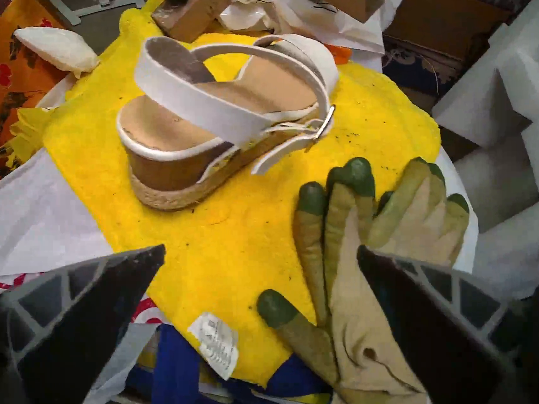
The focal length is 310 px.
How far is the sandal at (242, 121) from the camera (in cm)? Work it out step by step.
Actual size ≈ 12.0 cm
Opposite edges: (116, 124), (332, 120)
Size in the image = sqrt((332 - 116)^2 + (124 - 120)^2) = 216 px
Depth = focal length * actual size / size in the image = 310 * 12.0 / 216 = 17.2 cm
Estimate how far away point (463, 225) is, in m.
0.241
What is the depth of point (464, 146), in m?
1.340
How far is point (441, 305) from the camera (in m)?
0.067
